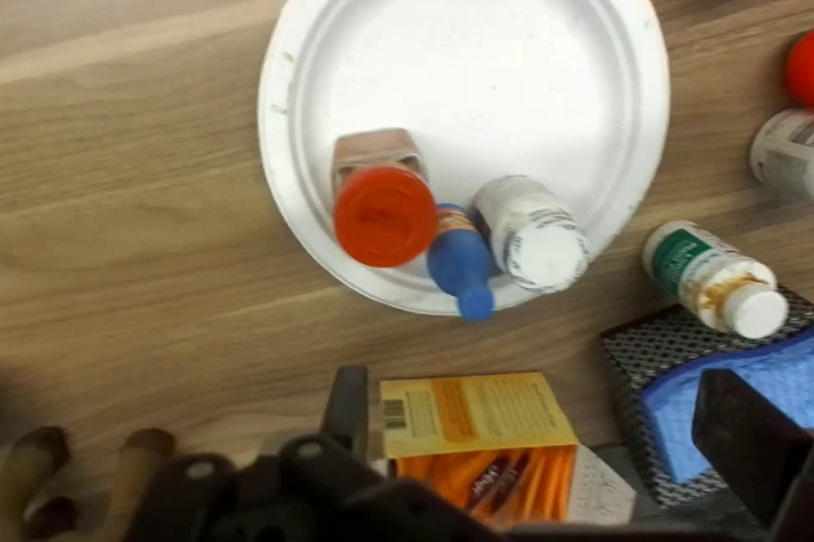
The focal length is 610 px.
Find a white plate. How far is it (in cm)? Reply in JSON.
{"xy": [521, 82], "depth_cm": 33.8}
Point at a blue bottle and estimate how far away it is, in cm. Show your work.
Pixel: (458, 256)
Edge pixels: (427, 262), (493, 262)
Apparent size = 493 - 427 = 66 px
Physical size ~ 3.3 cm
Depth = focal length * physical size / apparent size = 610 * 3.3 / 66 = 30.5 cm
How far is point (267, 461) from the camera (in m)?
0.119
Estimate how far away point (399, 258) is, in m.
0.261
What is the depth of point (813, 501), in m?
0.093
